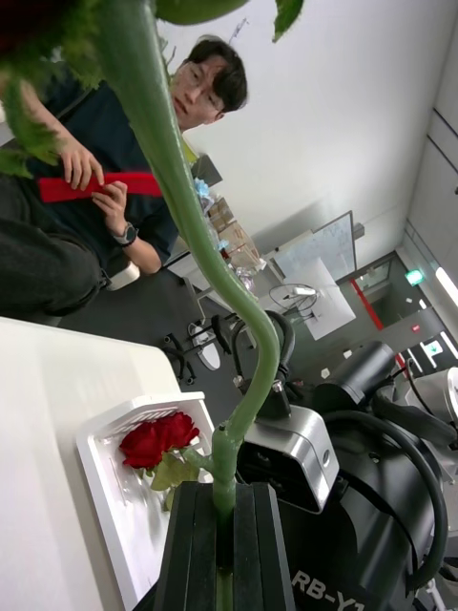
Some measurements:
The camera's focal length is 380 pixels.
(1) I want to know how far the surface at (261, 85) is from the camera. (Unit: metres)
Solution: Roughly 2.339 m from the viewpoint.
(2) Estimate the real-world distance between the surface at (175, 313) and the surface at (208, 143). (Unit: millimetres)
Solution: Somewhere around 1527 mm.
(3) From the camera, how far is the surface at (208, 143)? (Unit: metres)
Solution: 2.539 m or so.
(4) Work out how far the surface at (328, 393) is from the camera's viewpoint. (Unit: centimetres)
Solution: I'd estimate 26.2 cm.
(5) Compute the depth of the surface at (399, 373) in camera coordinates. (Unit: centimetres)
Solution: Around 30.0 cm.
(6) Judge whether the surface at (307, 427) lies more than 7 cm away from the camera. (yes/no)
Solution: yes
